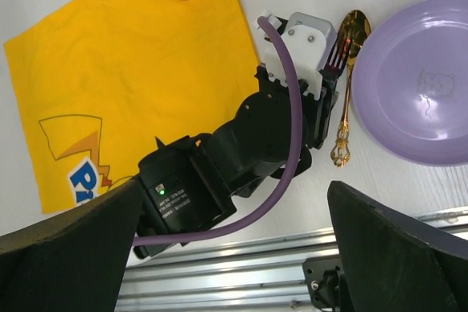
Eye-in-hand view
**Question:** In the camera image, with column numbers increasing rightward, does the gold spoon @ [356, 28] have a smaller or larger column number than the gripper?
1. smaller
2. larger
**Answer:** 2

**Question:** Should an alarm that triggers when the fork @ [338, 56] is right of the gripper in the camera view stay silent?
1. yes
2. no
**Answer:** 2

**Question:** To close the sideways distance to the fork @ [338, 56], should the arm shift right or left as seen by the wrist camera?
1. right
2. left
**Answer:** 1

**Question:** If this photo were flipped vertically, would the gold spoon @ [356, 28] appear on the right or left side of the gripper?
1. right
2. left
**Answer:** 1

